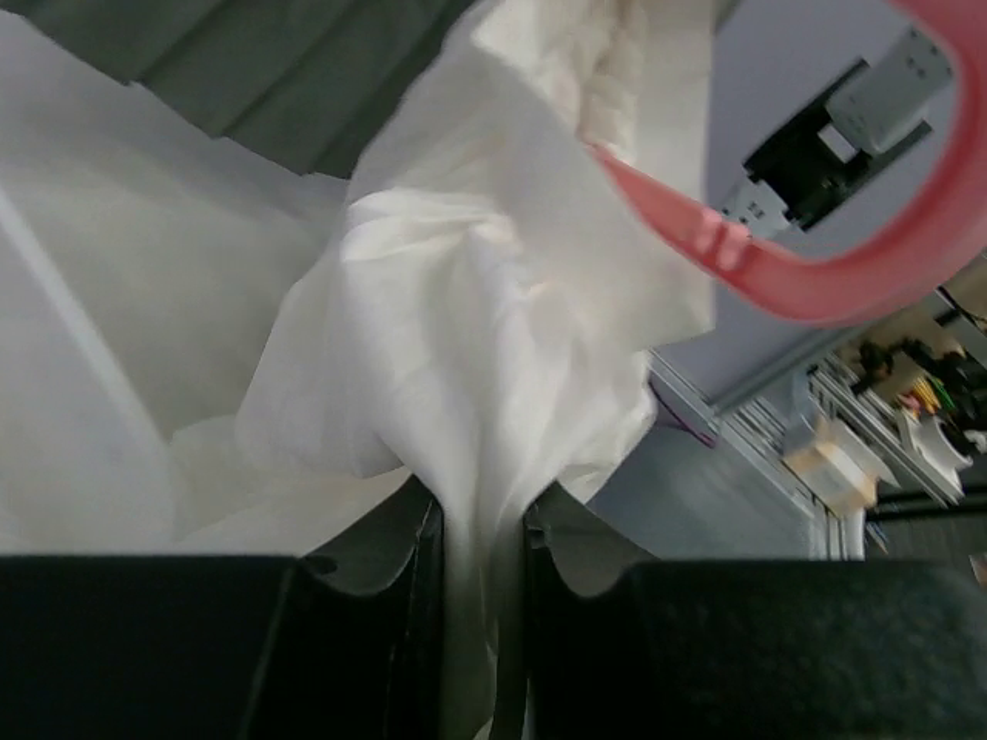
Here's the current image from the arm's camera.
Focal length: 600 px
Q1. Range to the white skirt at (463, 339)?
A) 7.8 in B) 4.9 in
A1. B

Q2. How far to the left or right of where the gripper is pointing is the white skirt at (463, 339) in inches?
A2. left 0.2 in

